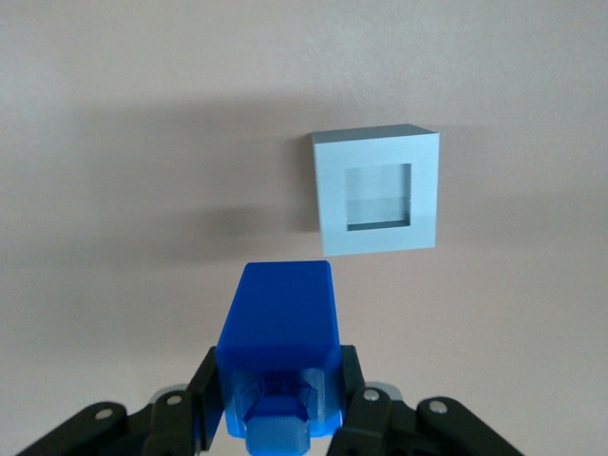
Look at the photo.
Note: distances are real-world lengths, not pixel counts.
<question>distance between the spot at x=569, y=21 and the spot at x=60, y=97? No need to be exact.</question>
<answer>0.45 metres</answer>
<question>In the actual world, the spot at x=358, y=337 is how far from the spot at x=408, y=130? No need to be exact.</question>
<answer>0.24 metres</answer>
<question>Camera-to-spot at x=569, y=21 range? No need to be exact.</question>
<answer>0.31 metres</answer>
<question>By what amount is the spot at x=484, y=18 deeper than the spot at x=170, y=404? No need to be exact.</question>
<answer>0.21 metres</answer>
